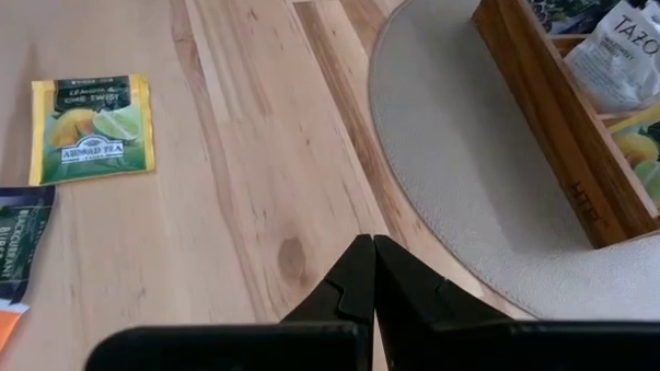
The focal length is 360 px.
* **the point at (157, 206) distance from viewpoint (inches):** 8.5
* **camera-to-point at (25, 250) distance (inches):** 7.5
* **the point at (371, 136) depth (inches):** 10.4
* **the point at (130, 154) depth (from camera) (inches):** 8.9
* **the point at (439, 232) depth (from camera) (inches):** 9.3
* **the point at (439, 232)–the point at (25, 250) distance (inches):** 9.3
